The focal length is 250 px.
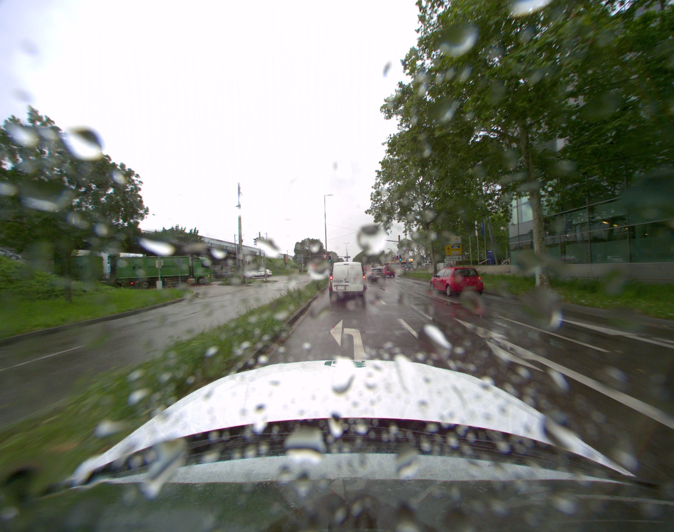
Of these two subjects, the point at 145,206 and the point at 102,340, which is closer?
the point at 102,340

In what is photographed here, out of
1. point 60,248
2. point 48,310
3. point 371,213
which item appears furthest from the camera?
point 371,213

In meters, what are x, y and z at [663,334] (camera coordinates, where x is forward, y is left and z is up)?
(5.25, -6.70, -1.44)

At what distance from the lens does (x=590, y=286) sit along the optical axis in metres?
10.6

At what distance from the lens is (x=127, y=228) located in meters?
12.7

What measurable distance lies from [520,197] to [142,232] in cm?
2381

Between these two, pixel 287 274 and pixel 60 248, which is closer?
pixel 60 248

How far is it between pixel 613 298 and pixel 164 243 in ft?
153

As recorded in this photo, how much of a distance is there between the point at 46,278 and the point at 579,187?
33124 mm

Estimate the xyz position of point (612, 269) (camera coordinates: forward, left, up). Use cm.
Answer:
(1772, -1904, -32)

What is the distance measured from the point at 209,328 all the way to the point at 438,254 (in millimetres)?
21028

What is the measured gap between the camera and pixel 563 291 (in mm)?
10966

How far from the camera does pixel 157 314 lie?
10.8m

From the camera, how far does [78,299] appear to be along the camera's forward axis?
14.3 metres

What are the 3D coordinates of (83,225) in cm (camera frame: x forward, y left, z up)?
(1376, 1408, 209)

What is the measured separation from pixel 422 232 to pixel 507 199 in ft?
26.0

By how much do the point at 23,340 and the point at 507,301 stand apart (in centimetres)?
1644

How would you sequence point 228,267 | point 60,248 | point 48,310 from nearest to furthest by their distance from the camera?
point 48,310 → point 60,248 → point 228,267

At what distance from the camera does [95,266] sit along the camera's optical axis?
27569mm

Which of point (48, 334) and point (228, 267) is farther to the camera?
point (228, 267)

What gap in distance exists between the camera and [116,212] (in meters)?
12.8

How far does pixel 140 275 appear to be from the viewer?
29709mm

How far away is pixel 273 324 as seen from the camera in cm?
576
